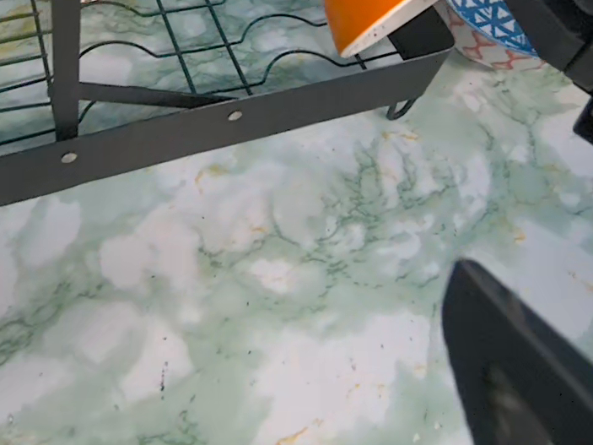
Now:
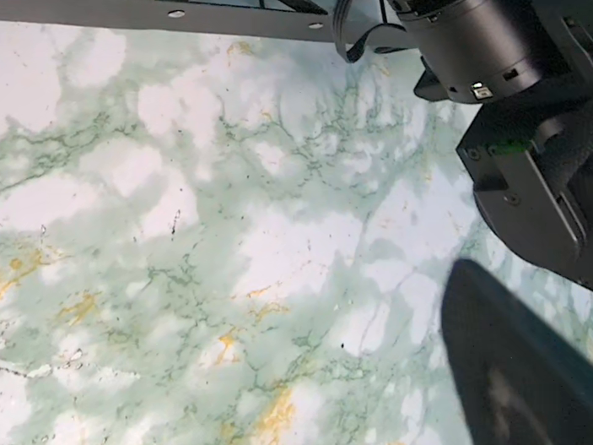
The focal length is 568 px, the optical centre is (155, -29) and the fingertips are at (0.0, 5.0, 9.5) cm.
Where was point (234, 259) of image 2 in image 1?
[247, 404]
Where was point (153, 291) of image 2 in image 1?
out of view
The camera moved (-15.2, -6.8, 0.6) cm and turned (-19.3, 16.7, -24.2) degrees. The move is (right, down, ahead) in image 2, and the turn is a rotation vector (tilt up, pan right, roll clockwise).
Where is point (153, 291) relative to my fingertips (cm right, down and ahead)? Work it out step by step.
In image 1: out of view, so can't triangulate
Depth ≈ 28.7 cm
Right of the camera ≈ -0.1 cm
Down from the camera ≈ 15.2 cm
Offset = (right, down, depth) - fingertips = (-0.1, 15.2, 28.7) - (0.0, 5.0, 9.5) = (-0.1, 10.2, 19.2) cm
If I closed now, would that point be between the fingertips? no
